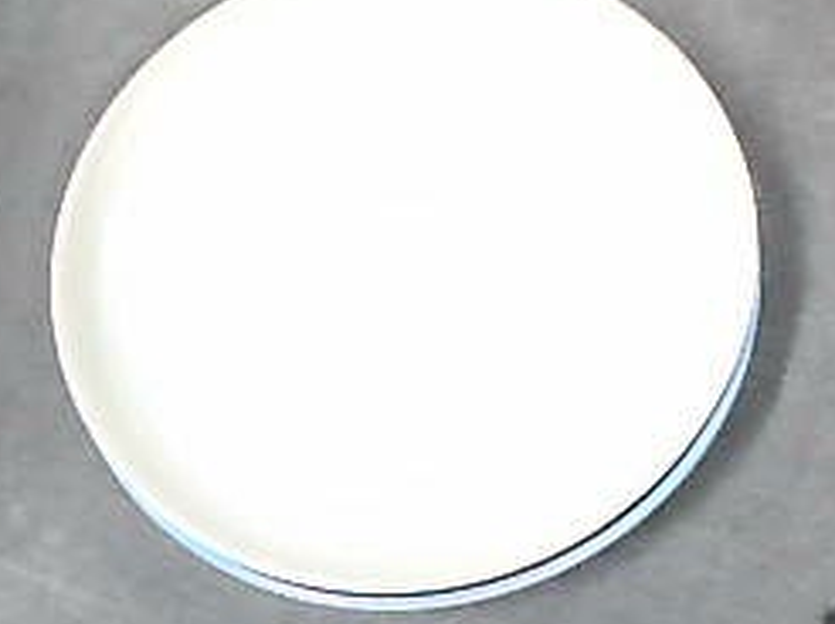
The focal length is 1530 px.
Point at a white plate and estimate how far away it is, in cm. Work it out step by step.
Location: (405, 239)
Endpoints: (52, 276), (755, 276)
Apparent size = 755 - 52 = 703 px
True size ≈ 20.8 cm
Distance = focal length * true size / apparent size = 1530 * 20.8 / 703 = 45.3 cm
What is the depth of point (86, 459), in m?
0.456
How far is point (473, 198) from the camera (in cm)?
47.4
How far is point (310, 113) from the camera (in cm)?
48.9
